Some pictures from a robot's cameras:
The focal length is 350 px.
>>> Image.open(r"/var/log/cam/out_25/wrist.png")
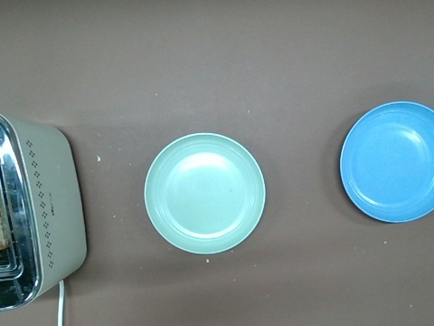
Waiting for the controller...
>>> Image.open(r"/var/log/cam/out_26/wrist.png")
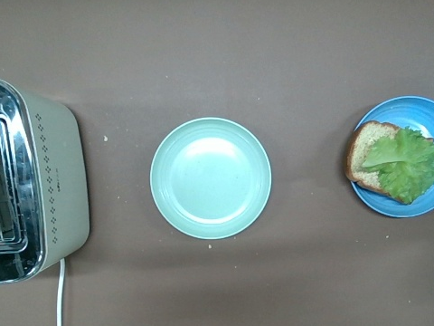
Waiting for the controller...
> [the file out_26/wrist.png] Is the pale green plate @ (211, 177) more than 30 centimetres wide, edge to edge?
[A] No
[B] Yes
[A]
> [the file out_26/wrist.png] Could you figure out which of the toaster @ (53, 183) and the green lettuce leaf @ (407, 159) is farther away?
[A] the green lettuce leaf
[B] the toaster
[A]
